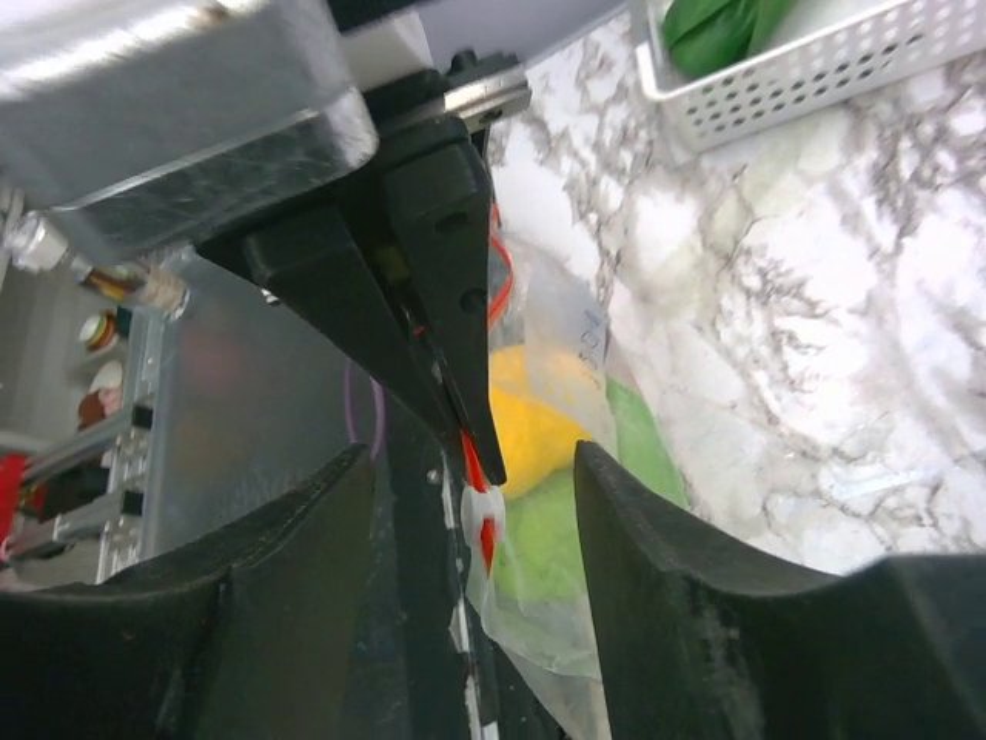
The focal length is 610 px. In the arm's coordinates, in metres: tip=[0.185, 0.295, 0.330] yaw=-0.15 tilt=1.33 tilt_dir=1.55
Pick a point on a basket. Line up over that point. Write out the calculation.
Basket: at (837, 50)
Going straight down, the gripper lands at: (472, 453)
Offset right in the picture ≈ 0.149 m
Offset up in the picture ≈ 0.329 m
Picture right, in the arm's axes = (cos(yaw), sin(yaw)) = (cos(-0.15), sin(-0.15)) = (0.989, -0.149)
Picture up, in the arm's axes = (-sin(yaw), cos(yaw)) = (0.149, 0.989)
Move = offset right × picture right + offset up × picture up = 0.149 × (0.989, -0.149) + 0.329 × (0.149, 0.989) = (0.196, 0.303) m
New position = tip + move = (0.185, 0.295) + (0.196, 0.303) = (0.381, 0.598) m
Distance to move = √(0.196² + 0.303²) = 0.361 m
Lined up before the move (within 0.02 m)? 0.361 ≥ 0.02, so no
